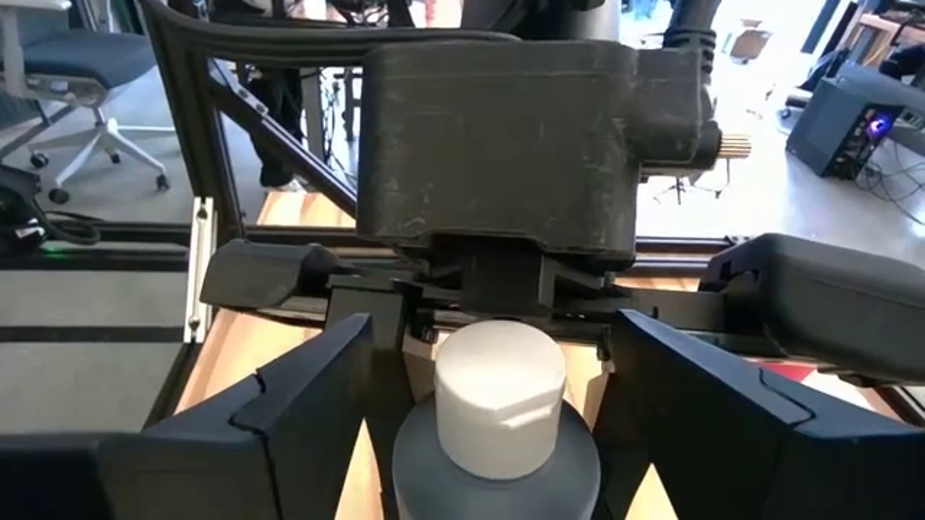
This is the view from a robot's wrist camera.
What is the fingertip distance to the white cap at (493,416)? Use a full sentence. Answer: The white cap at (493,416) sits 26 mm from the gripper's fingertips.
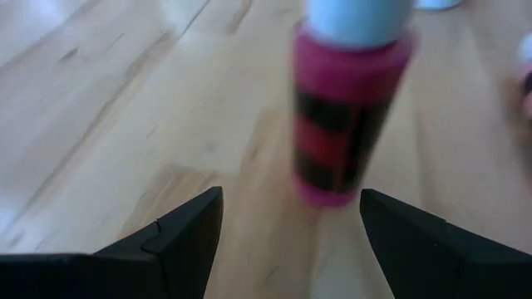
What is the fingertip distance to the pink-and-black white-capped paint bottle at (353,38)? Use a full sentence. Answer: The pink-and-black white-capped paint bottle at (353,38) sits 65 mm from the gripper's fingertips.
